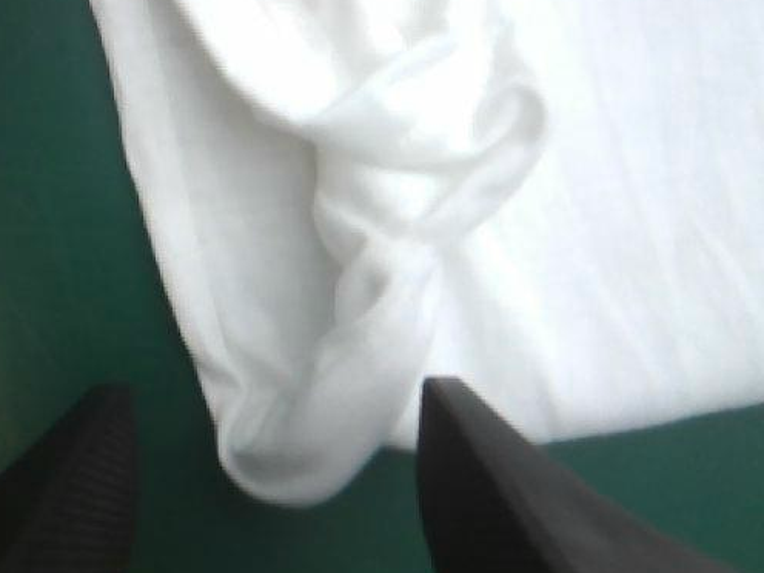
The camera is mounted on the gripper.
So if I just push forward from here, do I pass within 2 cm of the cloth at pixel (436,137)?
No
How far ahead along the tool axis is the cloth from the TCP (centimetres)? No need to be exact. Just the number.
6
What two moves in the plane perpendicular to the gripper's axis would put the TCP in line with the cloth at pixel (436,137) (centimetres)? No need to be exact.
3 right, 3 up
